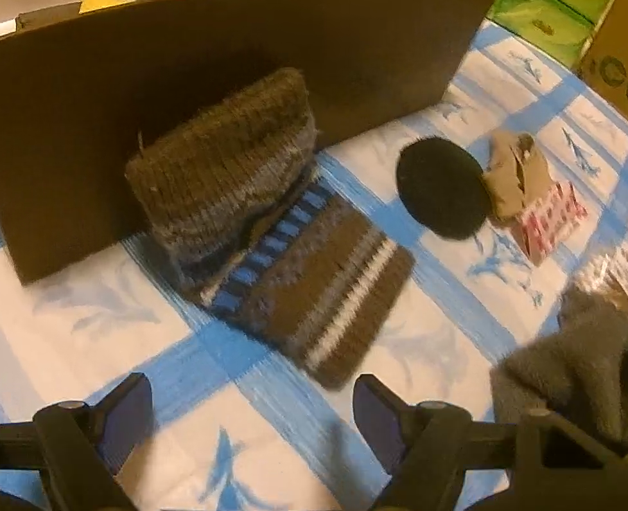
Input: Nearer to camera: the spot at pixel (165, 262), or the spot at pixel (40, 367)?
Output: The spot at pixel (40, 367)
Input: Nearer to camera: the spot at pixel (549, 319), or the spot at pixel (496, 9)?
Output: The spot at pixel (549, 319)
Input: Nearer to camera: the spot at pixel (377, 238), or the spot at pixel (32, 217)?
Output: The spot at pixel (32, 217)
